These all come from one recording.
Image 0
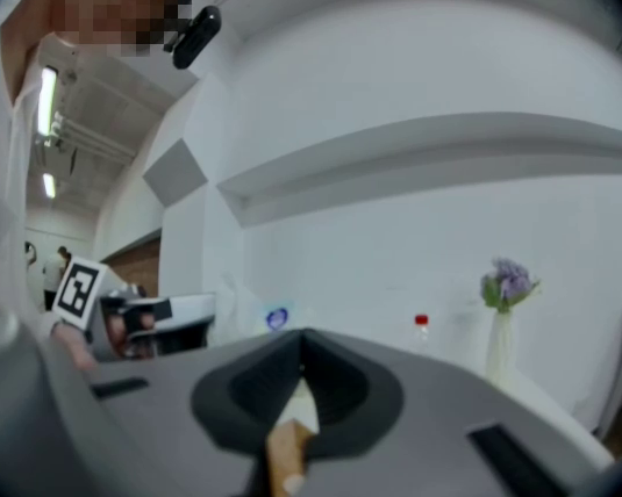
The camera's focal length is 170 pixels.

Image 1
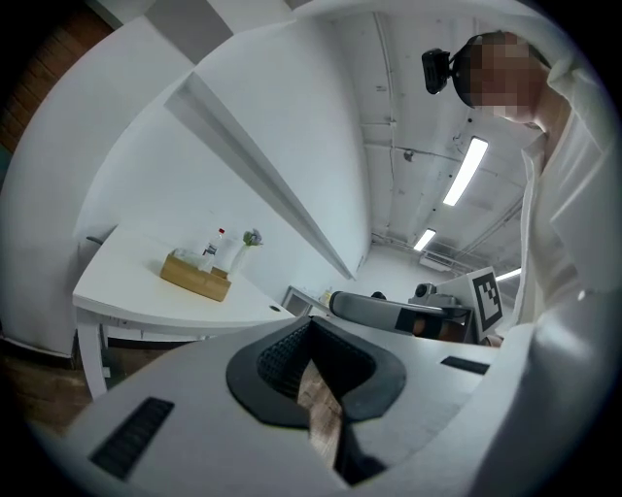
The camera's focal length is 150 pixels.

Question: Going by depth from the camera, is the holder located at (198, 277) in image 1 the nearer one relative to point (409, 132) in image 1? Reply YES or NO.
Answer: YES

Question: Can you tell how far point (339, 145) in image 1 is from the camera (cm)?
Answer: About 141 cm from the camera.

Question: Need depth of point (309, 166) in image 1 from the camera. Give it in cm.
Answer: The camera is 114 cm from point (309, 166) in image 1.

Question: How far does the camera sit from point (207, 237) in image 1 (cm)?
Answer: Maybe 80 cm.

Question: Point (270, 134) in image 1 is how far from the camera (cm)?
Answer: I'd estimate 74 cm.

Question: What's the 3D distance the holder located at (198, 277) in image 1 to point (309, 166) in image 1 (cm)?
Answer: The distance is about 112 cm.

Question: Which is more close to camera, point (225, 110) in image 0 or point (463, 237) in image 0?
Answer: Point (463, 237) in image 0, it seems.

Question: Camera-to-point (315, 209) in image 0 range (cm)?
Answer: About 63 cm.

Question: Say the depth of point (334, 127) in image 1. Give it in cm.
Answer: That's 123 cm.

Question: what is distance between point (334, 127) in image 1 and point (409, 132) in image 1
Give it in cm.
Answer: It's about 128 cm.

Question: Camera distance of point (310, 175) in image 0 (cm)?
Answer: The depth is 66 cm.

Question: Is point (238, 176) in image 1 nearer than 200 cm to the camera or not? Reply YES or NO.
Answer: YES

